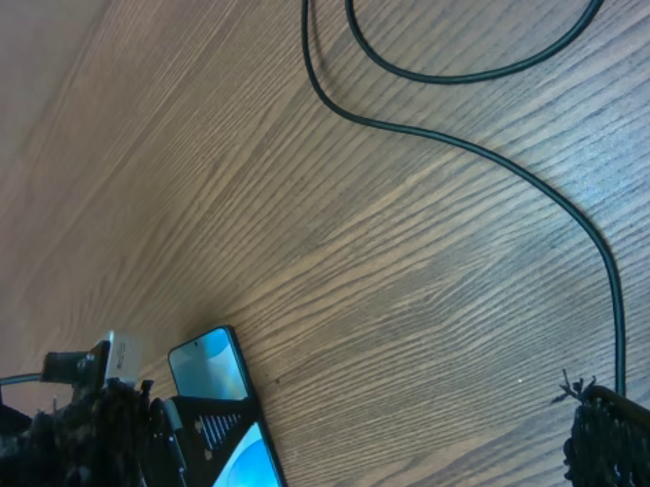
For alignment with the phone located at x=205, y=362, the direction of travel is left.
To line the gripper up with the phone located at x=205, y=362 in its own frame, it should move 0.142 metres to the left and 0.188 metres down.
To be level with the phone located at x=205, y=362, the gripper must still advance 0.242 metres.
